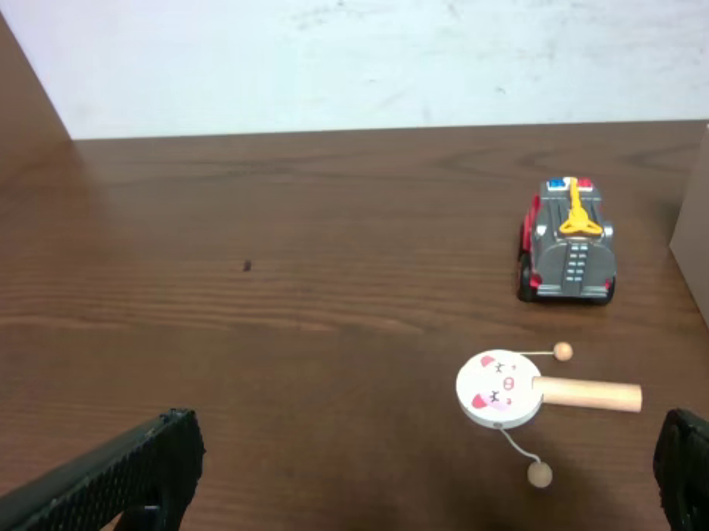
**If the robot's leftward approach in the camera view was meant to end in line with the wooden handle, which error did it make, overshot or stopped short?**
overshot

**To set a sponge in the opposite half of the image from the wooden handle, should the robot put it in the left or right half?**
left

**Sweeping your gaze up the frame from its lower edge, which would you notice first, the wooden handle or the toy car?**
the wooden handle

